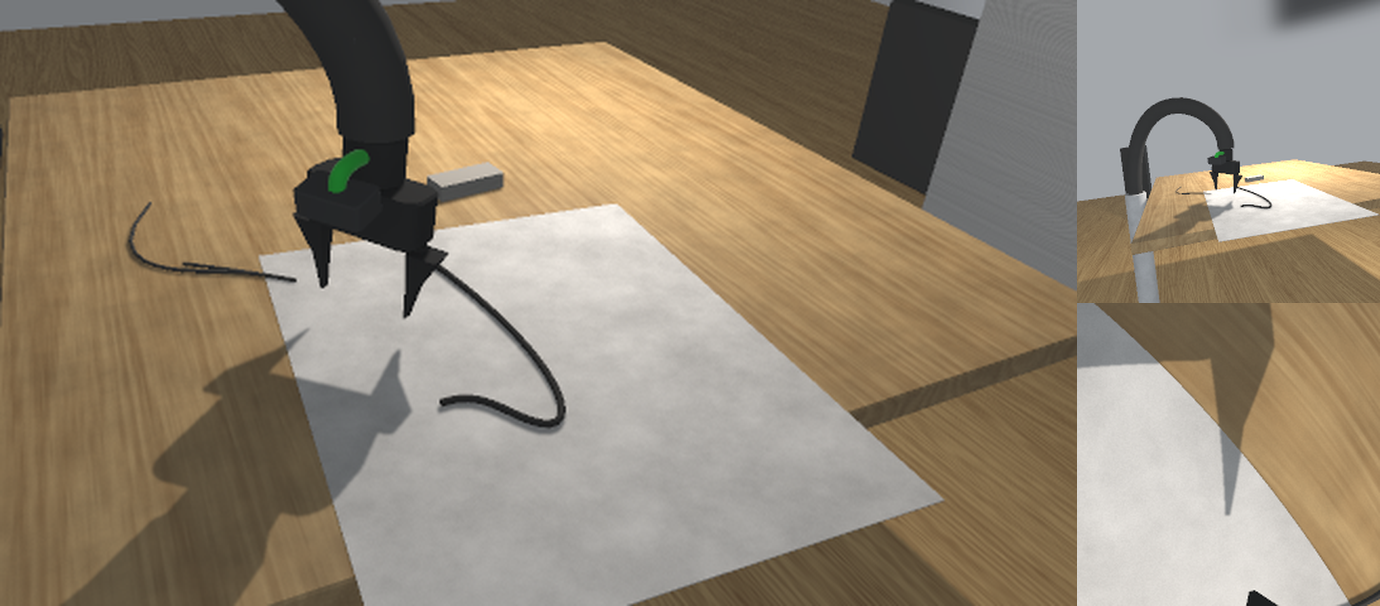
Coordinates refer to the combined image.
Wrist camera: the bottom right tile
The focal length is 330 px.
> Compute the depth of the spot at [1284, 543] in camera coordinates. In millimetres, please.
167
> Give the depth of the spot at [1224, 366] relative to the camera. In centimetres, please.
15.6
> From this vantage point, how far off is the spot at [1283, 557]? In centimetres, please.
16.7
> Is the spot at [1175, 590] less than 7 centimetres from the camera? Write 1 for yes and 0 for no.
0
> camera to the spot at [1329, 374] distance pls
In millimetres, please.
181
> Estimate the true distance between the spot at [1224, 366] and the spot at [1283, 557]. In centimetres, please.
9.7
